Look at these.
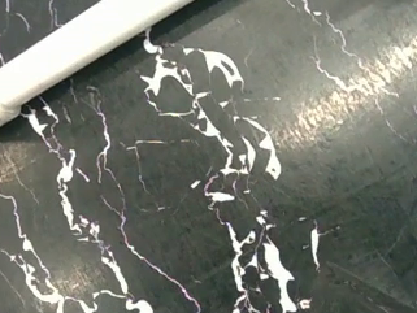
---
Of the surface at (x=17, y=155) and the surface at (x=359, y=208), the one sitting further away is the surface at (x=17, y=155).
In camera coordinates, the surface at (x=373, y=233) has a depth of twenty-eight centimetres.
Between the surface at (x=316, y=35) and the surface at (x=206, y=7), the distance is six centimetres.
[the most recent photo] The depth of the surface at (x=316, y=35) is twenty-nine centimetres.
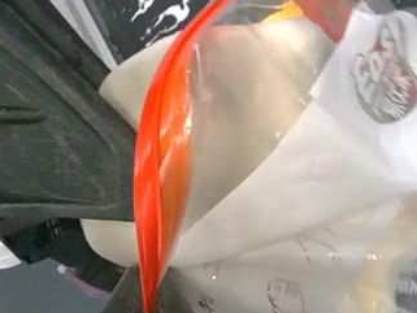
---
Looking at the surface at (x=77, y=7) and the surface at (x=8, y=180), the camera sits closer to the surface at (x=8, y=180).
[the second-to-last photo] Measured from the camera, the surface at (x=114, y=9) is thirty-one centimetres away.
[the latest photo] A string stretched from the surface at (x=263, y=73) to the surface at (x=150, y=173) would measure three centimetres.
